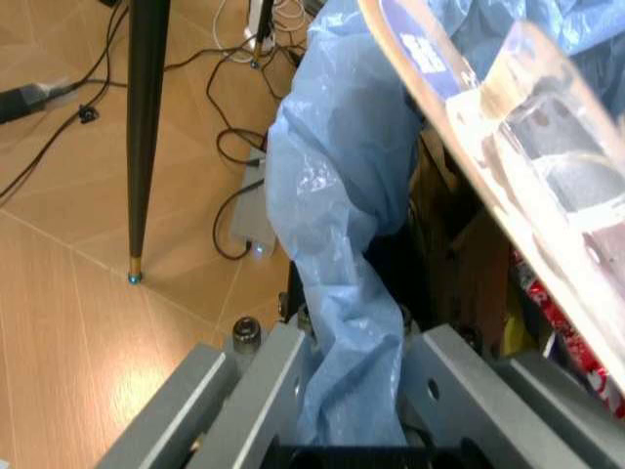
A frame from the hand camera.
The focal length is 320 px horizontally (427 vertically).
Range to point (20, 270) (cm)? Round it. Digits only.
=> 73
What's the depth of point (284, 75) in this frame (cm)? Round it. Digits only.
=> 127
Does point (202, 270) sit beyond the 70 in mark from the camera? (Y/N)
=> N.
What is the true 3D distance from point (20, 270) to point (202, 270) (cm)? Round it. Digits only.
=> 40
